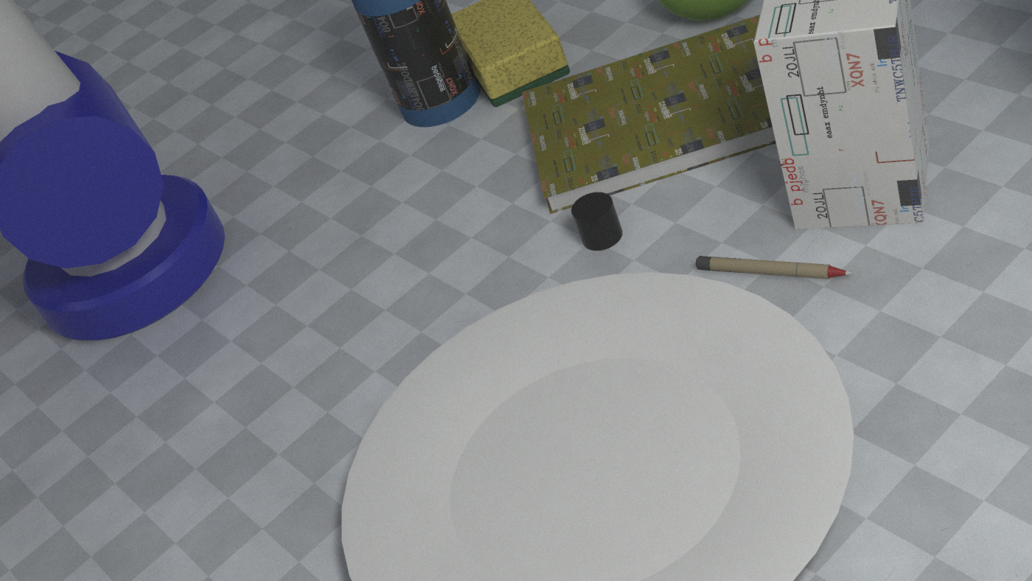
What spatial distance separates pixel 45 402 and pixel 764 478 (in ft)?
1.55

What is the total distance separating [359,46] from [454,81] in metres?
0.16

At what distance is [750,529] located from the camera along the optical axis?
621 millimetres

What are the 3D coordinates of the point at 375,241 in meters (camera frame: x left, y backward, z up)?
(0.091, -0.884, 0.032)

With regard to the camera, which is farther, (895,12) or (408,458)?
(408,458)

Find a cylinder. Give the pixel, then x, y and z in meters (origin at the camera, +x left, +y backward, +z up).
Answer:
(597, 221), at (-0.047, -0.795, 0.040)

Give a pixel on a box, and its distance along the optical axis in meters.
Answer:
(845, 109), 0.704 meters

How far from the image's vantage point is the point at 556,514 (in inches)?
26.37

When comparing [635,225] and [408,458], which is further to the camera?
[635,225]

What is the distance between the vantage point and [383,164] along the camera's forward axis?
3.103 feet

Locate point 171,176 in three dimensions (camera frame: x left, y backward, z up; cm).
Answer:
(24.0, -95.0, 7.9)

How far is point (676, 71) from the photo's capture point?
0.90m

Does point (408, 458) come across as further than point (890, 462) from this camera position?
Yes

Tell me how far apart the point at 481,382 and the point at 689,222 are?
16.2cm

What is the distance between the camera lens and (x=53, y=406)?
860 millimetres

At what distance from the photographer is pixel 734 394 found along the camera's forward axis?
2.260 feet

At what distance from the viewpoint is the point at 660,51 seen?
91.8 centimetres

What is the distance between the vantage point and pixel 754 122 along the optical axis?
832 millimetres

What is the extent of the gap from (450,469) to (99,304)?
11.48 inches
